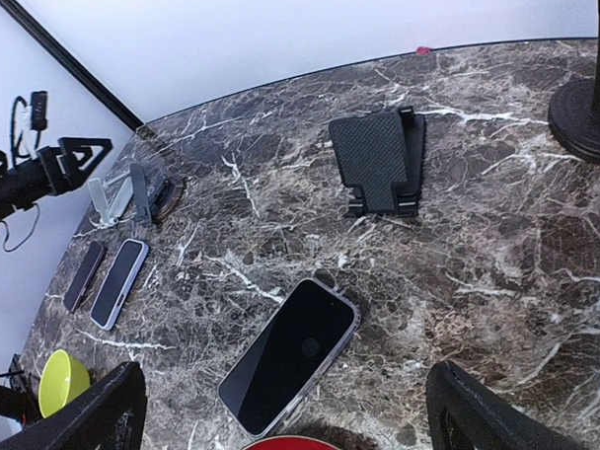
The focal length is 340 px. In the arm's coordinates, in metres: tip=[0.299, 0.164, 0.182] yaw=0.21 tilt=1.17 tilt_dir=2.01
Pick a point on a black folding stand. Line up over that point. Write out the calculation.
Black folding stand: at (378, 161)
Spot straight below the gripper: (400, 409)
Error right in the picture ≈ 0.026 m (measured in the arm's xy plane; from this camera angle, the point appears left of the landing spot)
Error up in the picture ≈ 0.200 m
Picture right, in the arm's axes = (cos(yaw), sin(yaw)) = (cos(0.21), sin(0.21)) = (0.978, 0.208)
Picture up, in the arm's axes = (-sin(yaw), cos(yaw)) = (-0.208, 0.978)
Move = error right × picture right + error up × picture up = 0.026 × (0.978, 0.208) + 0.200 × (-0.208, 0.978) = (-0.016, 0.201) m
Target = tip + move = (0.299, 0.164) + (-0.016, 0.201) = (0.283, 0.365) m
Length of the move = √((-0.016)² + 0.201²) = 0.202 m
Lined up already (within 0.02 m)? 0.202 ≥ 0.02, so no
